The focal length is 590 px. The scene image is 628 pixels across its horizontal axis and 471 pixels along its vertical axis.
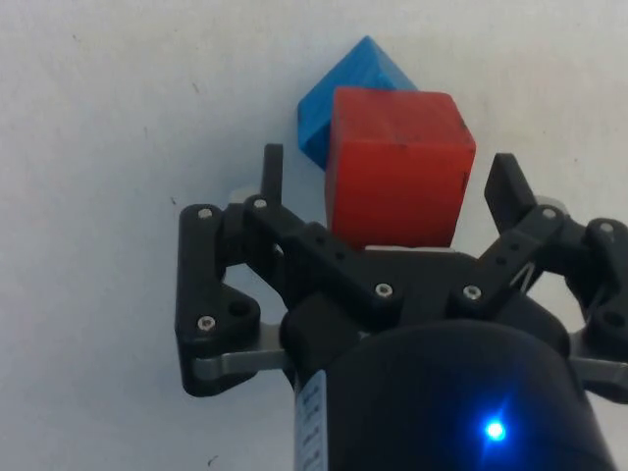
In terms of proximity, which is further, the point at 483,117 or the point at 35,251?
the point at 35,251

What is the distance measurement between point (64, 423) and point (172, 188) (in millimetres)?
230

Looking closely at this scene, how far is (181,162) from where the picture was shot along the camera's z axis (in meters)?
0.323

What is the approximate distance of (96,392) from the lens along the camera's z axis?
431 millimetres

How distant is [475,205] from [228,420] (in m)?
0.248

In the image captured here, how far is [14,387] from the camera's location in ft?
1.397

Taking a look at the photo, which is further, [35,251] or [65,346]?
[65,346]

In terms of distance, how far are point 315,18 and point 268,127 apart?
0.060 metres

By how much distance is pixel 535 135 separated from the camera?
1.044 feet

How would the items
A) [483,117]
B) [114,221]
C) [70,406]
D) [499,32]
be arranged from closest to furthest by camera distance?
[499,32] → [483,117] → [114,221] → [70,406]

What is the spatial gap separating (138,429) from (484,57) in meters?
0.358

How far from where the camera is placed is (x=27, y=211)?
339 mm

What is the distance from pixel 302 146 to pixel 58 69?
13.0 centimetres

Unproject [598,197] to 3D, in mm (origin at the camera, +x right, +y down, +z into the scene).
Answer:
(161, -28, 343)

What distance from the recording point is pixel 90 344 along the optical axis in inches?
15.86

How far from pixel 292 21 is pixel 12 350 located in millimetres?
289

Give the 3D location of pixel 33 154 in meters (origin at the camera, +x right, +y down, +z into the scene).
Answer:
(-0.149, -0.048, 0.318)

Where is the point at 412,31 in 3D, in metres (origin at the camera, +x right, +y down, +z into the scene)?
(0.046, -0.102, 0.285)

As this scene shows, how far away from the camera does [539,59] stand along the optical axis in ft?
0.965

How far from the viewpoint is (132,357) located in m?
0.411

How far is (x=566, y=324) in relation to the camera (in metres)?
0.404

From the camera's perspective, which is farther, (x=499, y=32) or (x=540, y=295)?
(x=540, y=295)

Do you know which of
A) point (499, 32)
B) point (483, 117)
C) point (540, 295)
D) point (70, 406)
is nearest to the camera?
point (499, 32)
